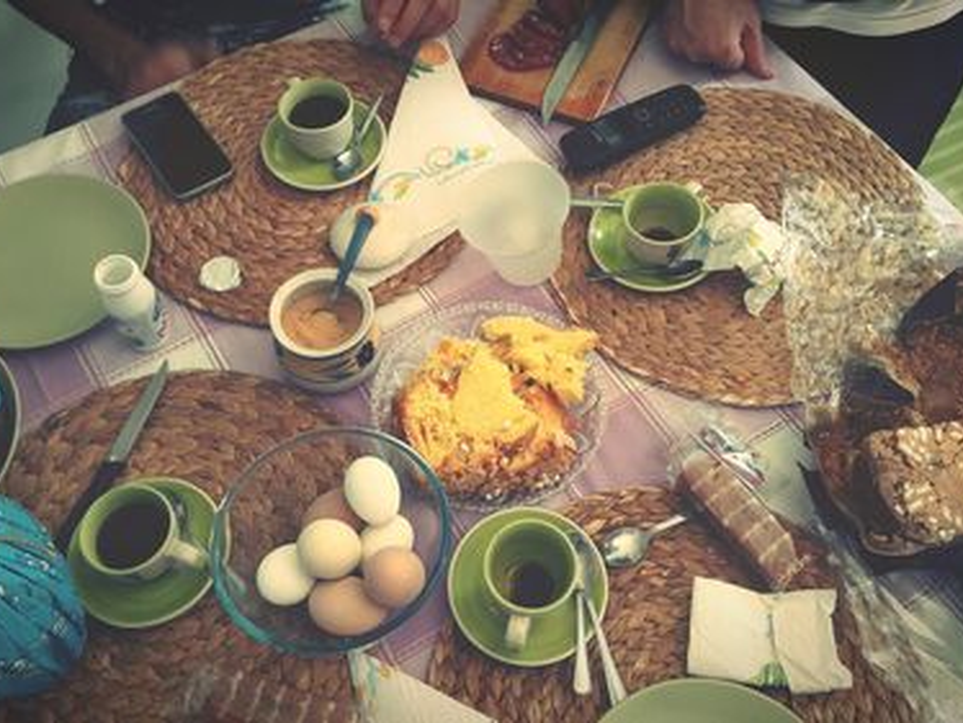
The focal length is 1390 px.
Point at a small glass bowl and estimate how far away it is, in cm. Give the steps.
Pixel: (281, 515)
Endpoints: (220, 598), (420, 459)
Apparent size = √((420 - 220)² + (598 - 459)²) = 244 px
Physical size ≈ 20.9 cm
Depth = focal length · physical size / apparent size = 1390 · 20.9 / 244 = 119.1 cm
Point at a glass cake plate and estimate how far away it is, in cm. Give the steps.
Pixel: (467, 328)
Endpoints: (387, 333), (583, 466)
Apparent size = √((583 - 387)² + (466 - 333)²) = 237 px
Physical size ≈ 22.3 cm
Depth = focal length · physical size / apparent size = 1390 · 22.3 / 237 = 130.8 cm
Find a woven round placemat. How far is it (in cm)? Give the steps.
Pixel: (714, 307)
Endpoints: (634, 371), (817, 106)
Apparent size = √((817 - 634)² + (371 - 106)²) = 322 px
Physical size ≈ 31.6 cm
Depth = focal length · physical size / apparent size = 1390 · 31.6 / 322 = 136.4 cm
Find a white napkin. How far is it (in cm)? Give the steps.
Pixel: (436, 153)
Endpoints: (395, 274), (449, 45)
Apparent size = √((449 - 395)² + (274 - 45)²) = 235 px
Physical size ≈ 24.2 cm
Depth = focal length · physical size / apparent size = 1390 · 24.2 / 235 = 143.1 cm
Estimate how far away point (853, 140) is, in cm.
145.5
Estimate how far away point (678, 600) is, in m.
1.208
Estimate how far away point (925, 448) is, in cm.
117.3
